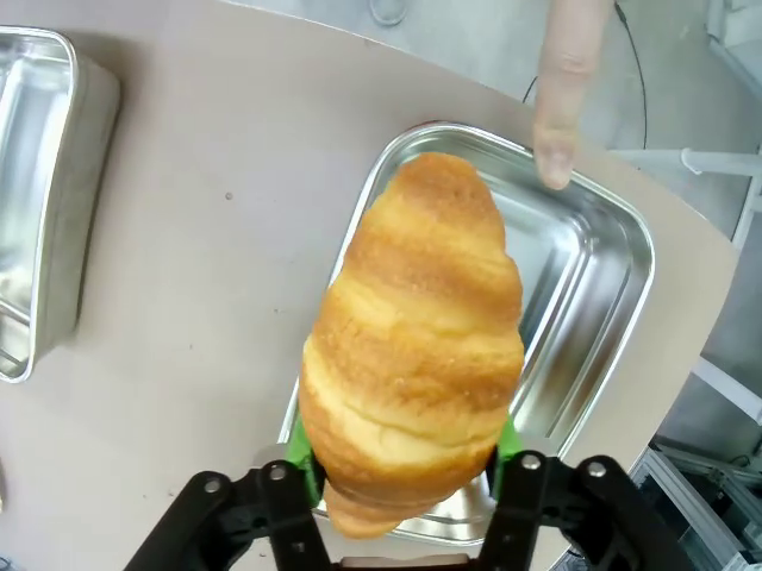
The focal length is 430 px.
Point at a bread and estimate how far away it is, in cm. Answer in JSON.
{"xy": [413, 350], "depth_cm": 9.5}
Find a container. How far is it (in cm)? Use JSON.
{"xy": [60, 100], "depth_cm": 18.2}
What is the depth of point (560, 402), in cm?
19.7
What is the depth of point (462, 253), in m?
0.09
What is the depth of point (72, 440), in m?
0.24
